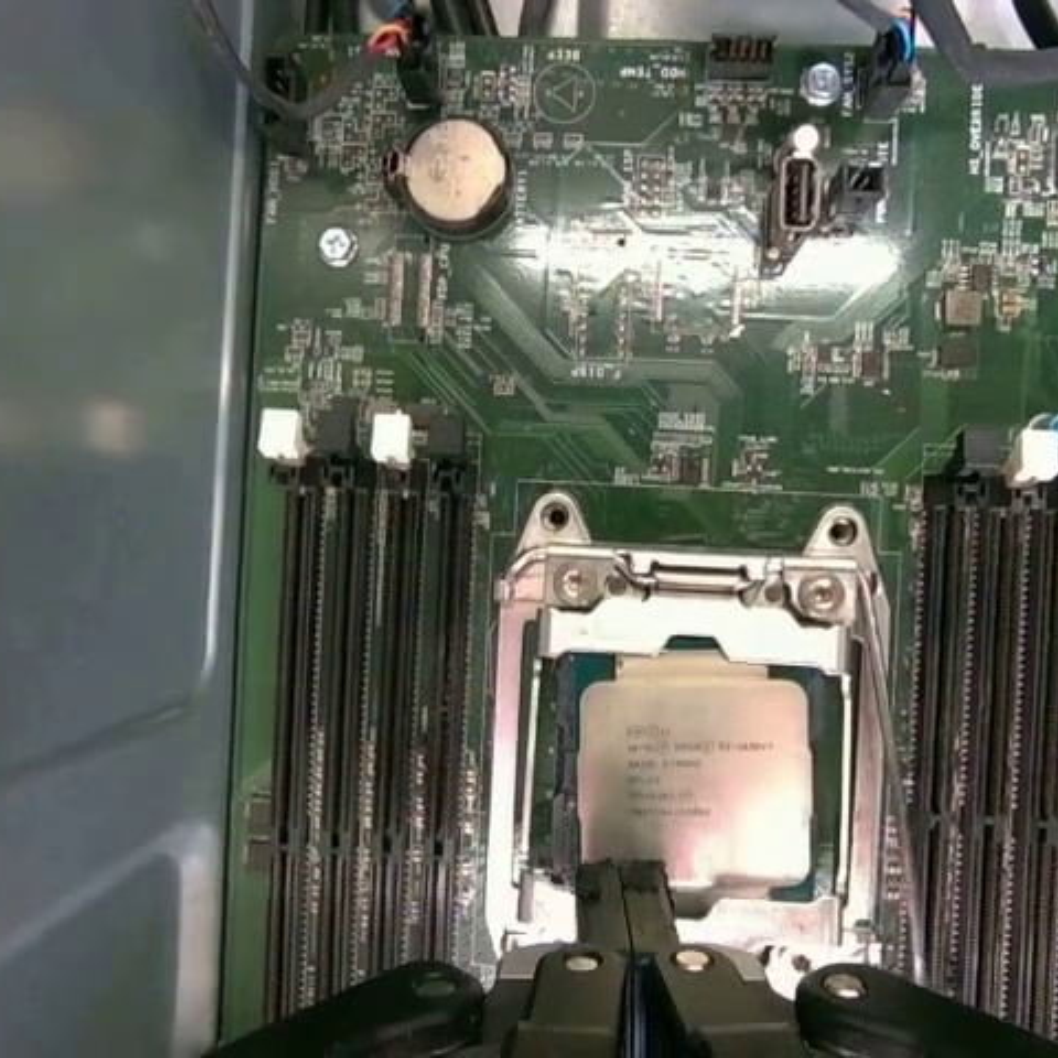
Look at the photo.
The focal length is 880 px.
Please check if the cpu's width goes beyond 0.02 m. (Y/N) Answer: Y
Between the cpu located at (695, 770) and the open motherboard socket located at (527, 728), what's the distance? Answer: 0.033 m
